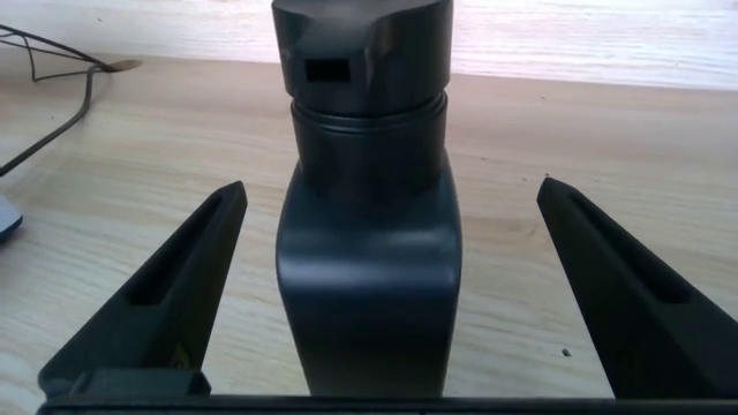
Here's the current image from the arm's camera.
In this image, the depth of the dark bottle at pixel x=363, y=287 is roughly seven centimetres.
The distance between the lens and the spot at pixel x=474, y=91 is thirty-four centimetres.
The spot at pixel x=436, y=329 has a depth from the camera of seven centimetres.
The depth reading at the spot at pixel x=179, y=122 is thirty-three centimetres.
